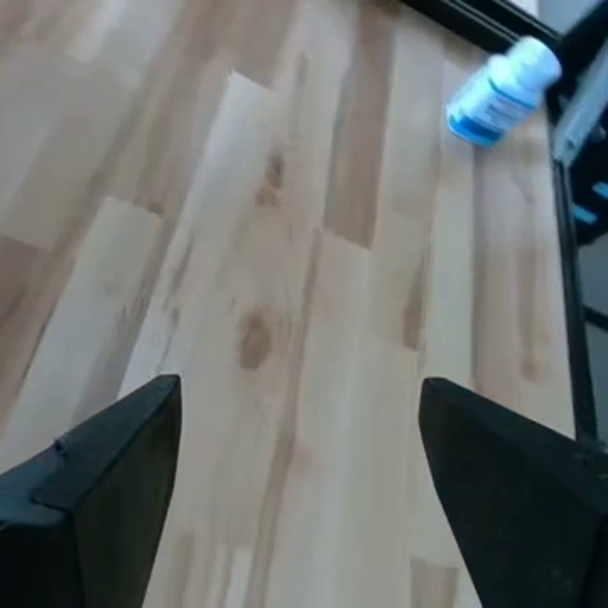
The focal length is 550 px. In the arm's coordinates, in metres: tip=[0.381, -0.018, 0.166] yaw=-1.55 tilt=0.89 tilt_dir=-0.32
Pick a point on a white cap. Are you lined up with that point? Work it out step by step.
White cap: pixel (534, 61)
Where the gripper would land, going straight down: (138, 510)
Error right in the image ≈ 0.254 m
Error up in the image ≈ 0.327 m
Image right, in the arm's axes = (cos(yaw), sin(yaw)) = (cos(-1.55), sin(-1.55)) = (0.021, -1.000)
Image up, in the arm's axes = (-sin(yaw), cos(yaw)) = (1.000, 0.021)
Move = error right * image right + error up * image up = 0.254 * (0.021, -1.000) + 0.327 * (1.000, 0.021) = (0.332, -0.247) m
Target = tip + move = (0.381, -0.018) + (0.332, -0.247) = (0.713, -0.265) m
Length of the move = sqrt(0.332^2 + (-0.247)^2) = 0.414 m
Lined up (within 0.02 m)? 0.414 >= 0.02, so no
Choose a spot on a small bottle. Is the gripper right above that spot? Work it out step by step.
Small bottle: pixel (500, 95)
Where the gripper would land, going straight down: (138, 510)
Error right in the image ≈ 0.246 m
Error up in the image ≈ 0.317 m
Image right, in the arm's axes = (cos(yaw), sin(yaw)) = (cos(-1.55), sin(-1.55)) = (0.021, -1.000)
Image up, in the arm's axes = (-sin(yaw), cos(yaw)) = (1.000, 0.021)
Move = error right * image right + error up * image up = 0.246 * (0.021, -1.000) + 0.317 * (1.000, 0.021) = (0.322, -0.239) m
Target = tip + move = (0.381, -0.018) + (0.322, -0.239) = (0.703, -0.257) m
Length of the move = sqrt(0.322^2 + (-0.239)^2) = 0.401 m
Lined up (within 0.02 m)? 0.401 >= 0.02, so no
